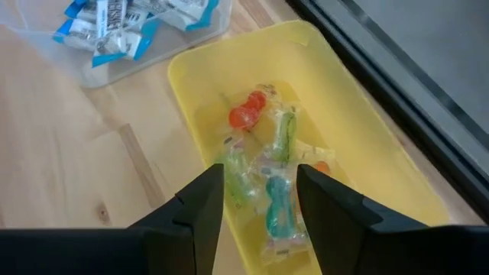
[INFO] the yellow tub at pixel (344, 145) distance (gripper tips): 13.7 cm
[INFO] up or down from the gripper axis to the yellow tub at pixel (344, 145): down
